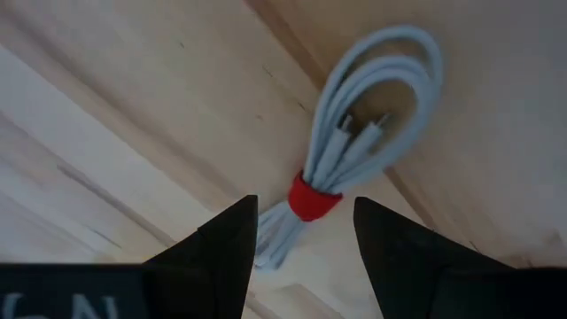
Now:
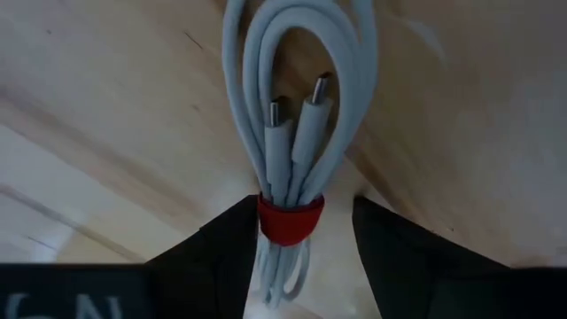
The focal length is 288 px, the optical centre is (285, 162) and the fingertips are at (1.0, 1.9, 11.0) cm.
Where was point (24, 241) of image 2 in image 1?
[87, 233]
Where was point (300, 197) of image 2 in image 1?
[332, 186]
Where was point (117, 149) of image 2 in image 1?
[185, 148]
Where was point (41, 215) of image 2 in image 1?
[108, 207]
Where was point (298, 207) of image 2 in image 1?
[326, 193]
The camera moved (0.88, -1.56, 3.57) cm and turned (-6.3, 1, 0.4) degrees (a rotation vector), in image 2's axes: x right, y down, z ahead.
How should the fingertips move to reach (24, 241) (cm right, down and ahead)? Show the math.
In image 1: (87, 233)
Lens distortion: small
With the camera's turn undone = (87, 233) rotated by (6.3, -1, -0.4) degrees = (84, 202)
Disparity in x = 84 - 24 = 60 px
Pixels from centre = 84 - 285 = -201 px
Depth = (focal length * move right - pixels from centre * move ahead) / disparity = (288 * 0.88 - (-201) * 3.57) / 60 = (253.44 - (-717.57)) / 60 = 971.01 / 60 = 16.2 cm
Right of the camera ≈ -14.9 cm
Down from the camera ≈ 4.5 cm
Offset = (right, down, depth) - fingertips = (-14.9, 4.5, 16.2) - (1.0, 1.9, 11.0) = (-15.9, 2.6, 5.2) cm
Between the fingers? no
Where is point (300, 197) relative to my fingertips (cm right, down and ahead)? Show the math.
In image 1: (332, 186)
Lens distortion: small
With the camera's turn undone = (332, 186) rotated by (6.3, -1, -0.4) degrees = (327, 154)
Disparity in y = 154 - 197 = -43 px
Pixels from centre = 154 - 162 = -8 px
Depth = (focal length * move down - pixels from centre * move ahead) / disparity = (288 * (-1.56) - (-8) * 3.57) / (-43) = (-449.28 - (-28.56)) / (-43) = -420.72 / (-43) = 9.8 cm
Right of the camera = (x - centre x) * depth / focal length = (300 - 285) * 9.8 / 288 = 0.5 cm
Down from the camera = (y - centre y) * depth / focal length = (197 - 162) * 9.8 / 288 = 1.2 cm
Offset = (right, down, depth) - fingertips = (0.5, 1.2, 9.8) - (1.0, 1.9, 11.0) = (-0.5, -0.7, -1.2) cm
Between the fingers? maybe
